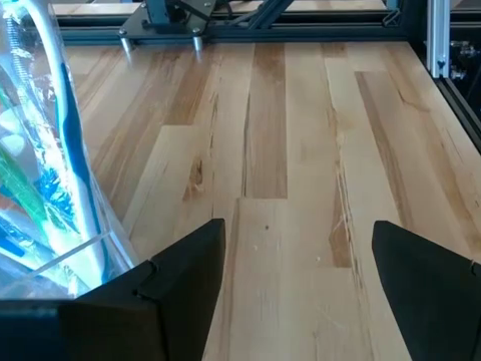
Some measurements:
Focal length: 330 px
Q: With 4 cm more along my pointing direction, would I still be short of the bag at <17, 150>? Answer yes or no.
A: yes
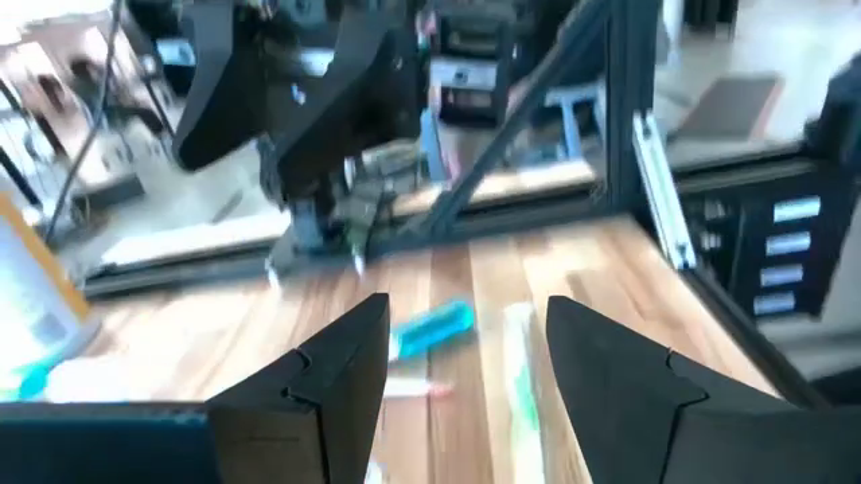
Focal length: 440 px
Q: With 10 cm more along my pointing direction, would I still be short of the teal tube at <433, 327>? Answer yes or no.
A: yes
